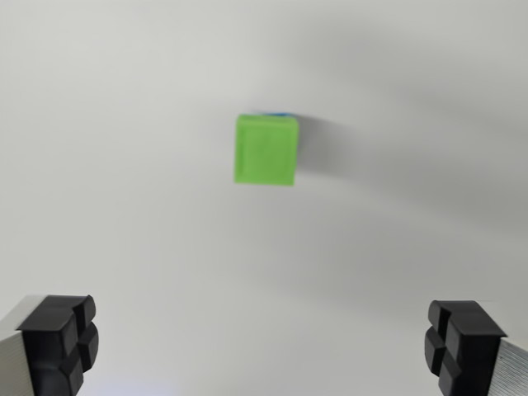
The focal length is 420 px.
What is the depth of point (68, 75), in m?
0.45
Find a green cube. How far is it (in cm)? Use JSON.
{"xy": [266, 138], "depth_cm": 35.6}
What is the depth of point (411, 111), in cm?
45.4
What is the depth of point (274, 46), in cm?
43.5
